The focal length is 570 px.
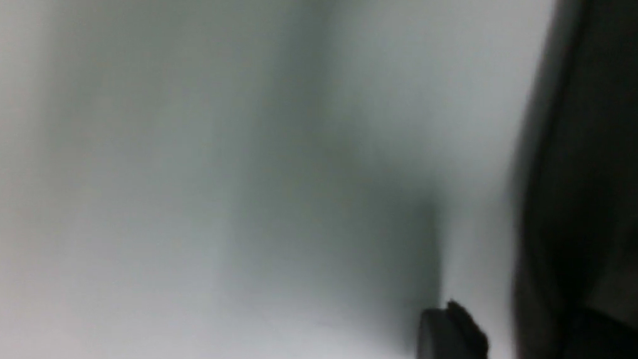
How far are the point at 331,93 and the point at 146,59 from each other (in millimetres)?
37

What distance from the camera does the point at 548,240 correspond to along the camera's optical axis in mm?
133

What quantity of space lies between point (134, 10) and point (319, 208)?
0.054 m

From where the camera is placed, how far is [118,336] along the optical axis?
0.122 meters

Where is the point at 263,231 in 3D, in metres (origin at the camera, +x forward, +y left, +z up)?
(0.122, 0.012, -0.011)

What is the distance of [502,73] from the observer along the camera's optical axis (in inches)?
4.75

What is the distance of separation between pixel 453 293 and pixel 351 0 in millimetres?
69

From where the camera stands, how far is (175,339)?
12.4 centimetres

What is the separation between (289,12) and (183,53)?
22mm

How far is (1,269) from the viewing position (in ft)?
0.378

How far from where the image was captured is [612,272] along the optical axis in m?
0.138

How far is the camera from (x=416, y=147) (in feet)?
0.400

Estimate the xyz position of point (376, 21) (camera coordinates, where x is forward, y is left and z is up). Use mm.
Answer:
(114, -11, 31)

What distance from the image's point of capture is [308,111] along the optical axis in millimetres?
117

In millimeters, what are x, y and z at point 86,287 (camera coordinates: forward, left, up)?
(119, 49, -23)

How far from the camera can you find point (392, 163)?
0.122 meters

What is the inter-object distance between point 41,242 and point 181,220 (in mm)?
29

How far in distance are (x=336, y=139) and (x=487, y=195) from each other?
37mm
